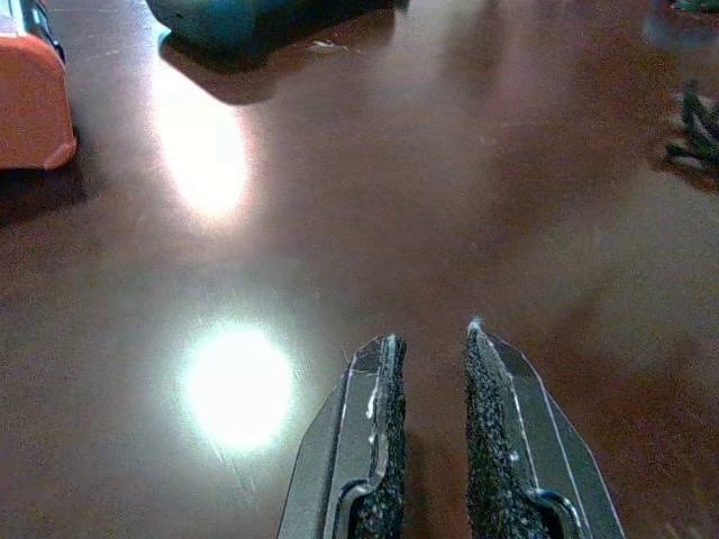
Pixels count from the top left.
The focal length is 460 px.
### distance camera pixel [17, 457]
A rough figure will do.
5 in

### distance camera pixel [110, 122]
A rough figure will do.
9 in

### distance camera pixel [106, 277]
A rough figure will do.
6 in

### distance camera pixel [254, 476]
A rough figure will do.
5 in

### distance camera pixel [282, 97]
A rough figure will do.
10 in

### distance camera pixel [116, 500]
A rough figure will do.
5 in

